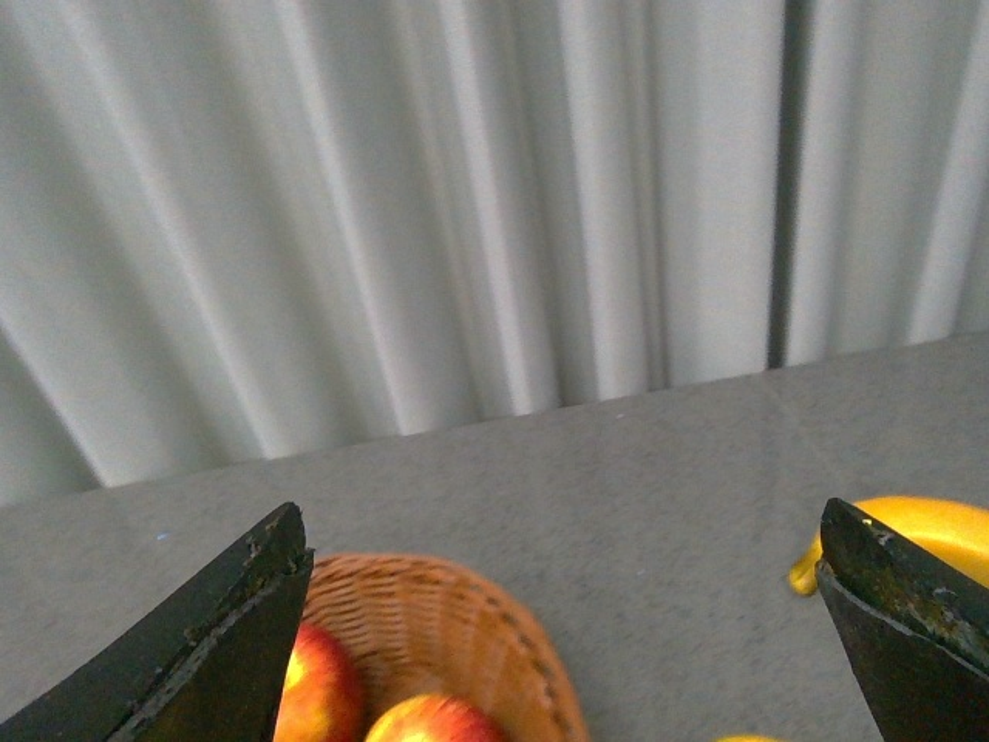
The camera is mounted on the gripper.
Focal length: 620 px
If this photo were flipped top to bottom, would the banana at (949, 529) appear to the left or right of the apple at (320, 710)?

right

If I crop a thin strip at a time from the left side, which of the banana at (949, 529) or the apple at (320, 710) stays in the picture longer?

the banana

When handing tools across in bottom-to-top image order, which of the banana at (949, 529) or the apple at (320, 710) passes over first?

the apple

